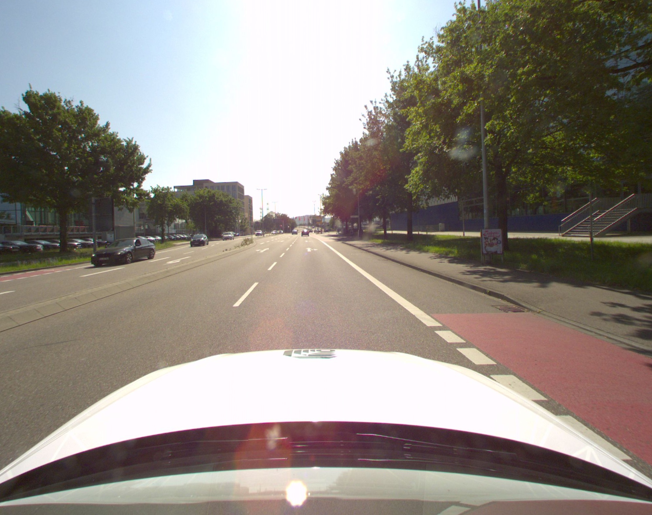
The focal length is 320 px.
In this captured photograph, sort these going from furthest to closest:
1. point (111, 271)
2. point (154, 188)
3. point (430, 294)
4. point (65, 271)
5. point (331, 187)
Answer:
point (331, 187)
point (154, 188)
point (65, 271)
point (111, 271)
point (430, 294)

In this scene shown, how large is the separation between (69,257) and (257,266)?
19236 mm

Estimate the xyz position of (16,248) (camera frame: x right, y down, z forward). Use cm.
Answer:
(-2663, -70, 2556)

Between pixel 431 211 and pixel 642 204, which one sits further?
pixel 431 211

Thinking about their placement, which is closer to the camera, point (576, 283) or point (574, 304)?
point (574, 304)

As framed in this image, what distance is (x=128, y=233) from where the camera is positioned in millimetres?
41910

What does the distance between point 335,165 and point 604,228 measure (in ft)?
122

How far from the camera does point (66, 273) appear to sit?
46.6 ft

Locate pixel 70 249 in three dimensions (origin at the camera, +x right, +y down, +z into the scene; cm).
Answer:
(-2381, -67, 2797)

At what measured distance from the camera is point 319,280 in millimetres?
9975

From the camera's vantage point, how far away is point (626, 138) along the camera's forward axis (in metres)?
13.4

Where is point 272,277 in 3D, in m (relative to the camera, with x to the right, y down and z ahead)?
(-1.82, 0.63, 10.48)

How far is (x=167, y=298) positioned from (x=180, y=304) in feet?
2.60

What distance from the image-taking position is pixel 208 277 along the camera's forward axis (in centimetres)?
1050

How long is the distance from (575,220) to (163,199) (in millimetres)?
50714

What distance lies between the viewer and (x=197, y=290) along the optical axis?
823 centimetres

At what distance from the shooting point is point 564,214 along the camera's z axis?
104 ft

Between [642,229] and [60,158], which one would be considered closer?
[60,158]

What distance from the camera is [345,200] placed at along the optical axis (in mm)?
49699

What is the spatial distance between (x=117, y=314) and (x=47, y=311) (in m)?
1.30

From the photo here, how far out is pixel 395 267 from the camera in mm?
13159

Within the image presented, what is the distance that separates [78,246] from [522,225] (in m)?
49.8

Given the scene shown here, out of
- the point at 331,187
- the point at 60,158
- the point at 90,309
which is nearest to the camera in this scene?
the point at 90,309
